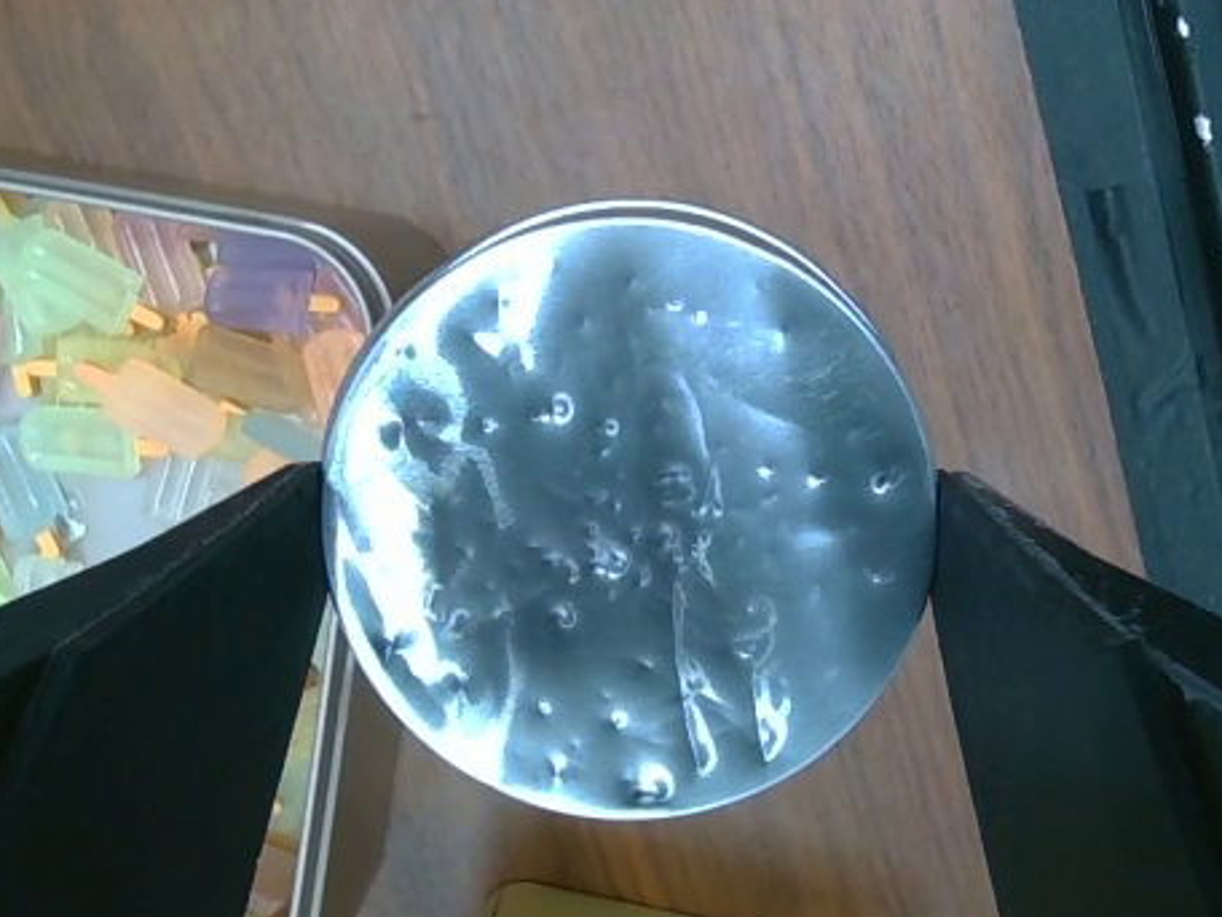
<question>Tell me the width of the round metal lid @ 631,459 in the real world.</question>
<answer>3.0 inches.</answer>
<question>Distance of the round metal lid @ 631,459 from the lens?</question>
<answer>5.0 inches.</answer>
